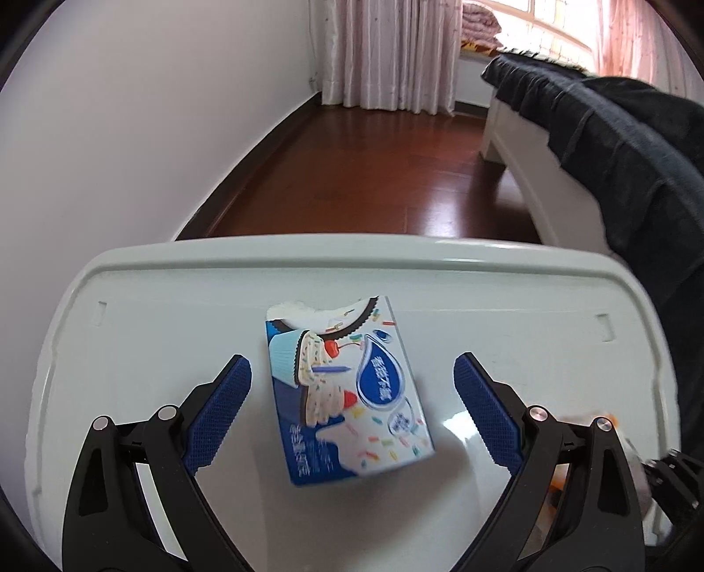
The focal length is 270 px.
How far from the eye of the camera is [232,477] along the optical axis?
0.364 ft

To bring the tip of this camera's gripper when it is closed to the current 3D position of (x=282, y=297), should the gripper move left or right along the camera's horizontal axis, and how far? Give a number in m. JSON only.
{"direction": "left", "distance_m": 0.048}

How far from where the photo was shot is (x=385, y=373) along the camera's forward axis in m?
0.098

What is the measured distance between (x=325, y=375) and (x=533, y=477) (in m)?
0.079

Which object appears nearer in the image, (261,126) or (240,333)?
(240,333)

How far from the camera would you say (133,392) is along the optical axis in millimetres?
134

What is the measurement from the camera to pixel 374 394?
0.094 m

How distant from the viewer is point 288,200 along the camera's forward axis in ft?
2.776

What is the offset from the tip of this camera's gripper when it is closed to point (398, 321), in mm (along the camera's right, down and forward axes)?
(28, -12, 36)

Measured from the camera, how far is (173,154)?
1.757 ft

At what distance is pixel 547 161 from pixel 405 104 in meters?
1.177

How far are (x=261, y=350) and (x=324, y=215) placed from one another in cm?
68.6

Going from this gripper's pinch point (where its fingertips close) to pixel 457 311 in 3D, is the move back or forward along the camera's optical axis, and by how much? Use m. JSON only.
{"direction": "forward", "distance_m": 0.038}

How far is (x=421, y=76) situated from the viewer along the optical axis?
1184 mm

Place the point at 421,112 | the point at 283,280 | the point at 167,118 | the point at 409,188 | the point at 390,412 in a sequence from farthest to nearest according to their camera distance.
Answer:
the point at 421,112, the point at 409,188, the point at 167,118, the point at 283,280, the point at 390,412

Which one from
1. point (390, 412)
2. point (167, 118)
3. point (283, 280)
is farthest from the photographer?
point (167, 118)

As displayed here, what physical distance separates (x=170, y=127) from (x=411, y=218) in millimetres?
741

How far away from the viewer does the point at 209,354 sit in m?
0.155

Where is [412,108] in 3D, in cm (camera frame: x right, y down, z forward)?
(35.7, -108.5, 137.9)

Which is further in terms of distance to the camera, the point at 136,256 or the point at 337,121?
the point at 337,121

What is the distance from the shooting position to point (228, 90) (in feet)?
2.172

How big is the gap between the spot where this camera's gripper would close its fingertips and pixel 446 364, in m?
0.059

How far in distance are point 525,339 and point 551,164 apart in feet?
1.997

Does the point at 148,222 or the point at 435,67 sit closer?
the point at 148,222

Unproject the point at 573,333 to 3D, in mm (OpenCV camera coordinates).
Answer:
(164, 36, 152)

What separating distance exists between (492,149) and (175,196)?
3.904ft

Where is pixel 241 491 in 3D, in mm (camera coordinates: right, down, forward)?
(-62, 112, 107)
